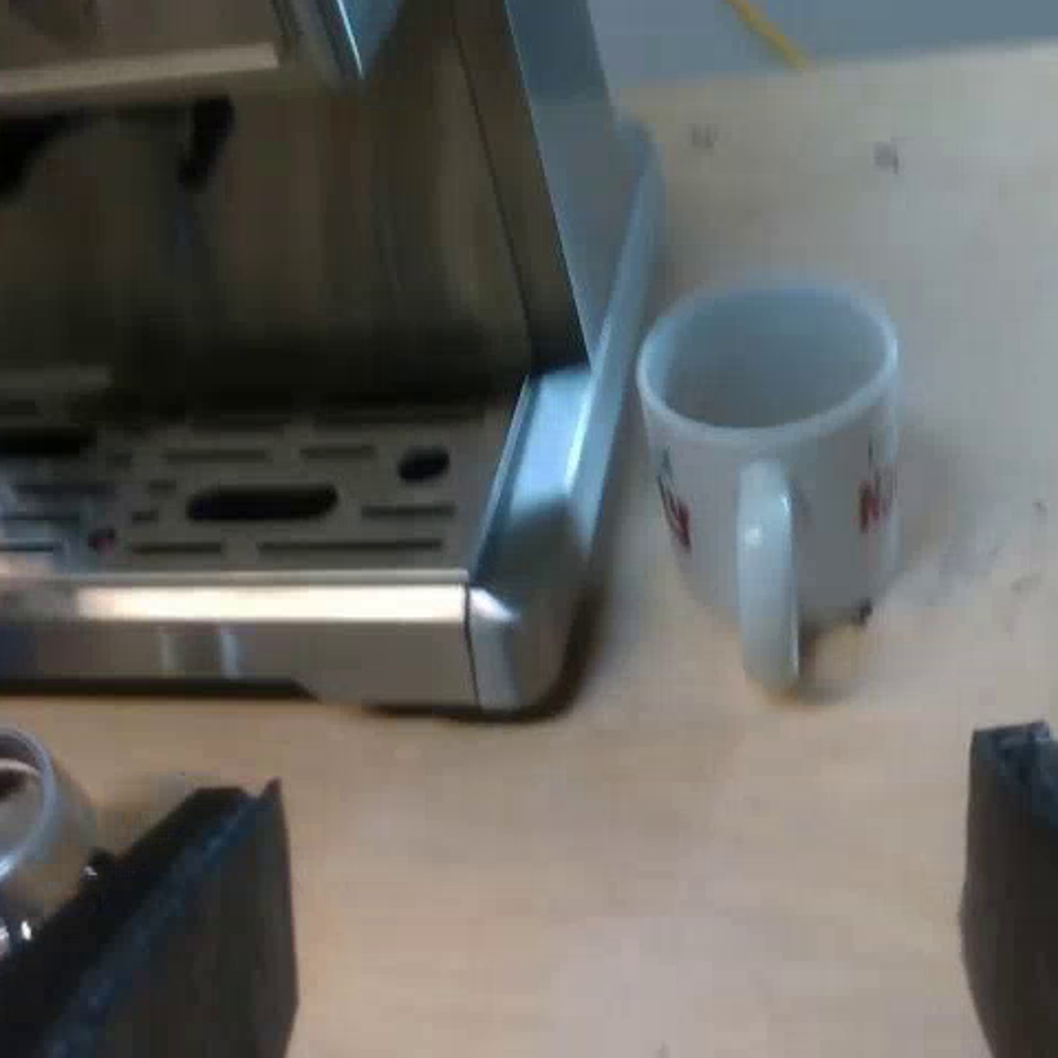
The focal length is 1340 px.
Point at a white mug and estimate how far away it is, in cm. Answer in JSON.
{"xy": [772, 452], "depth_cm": 40.0}
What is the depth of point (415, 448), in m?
0.481
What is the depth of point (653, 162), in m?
0.629
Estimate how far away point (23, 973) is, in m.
0.079
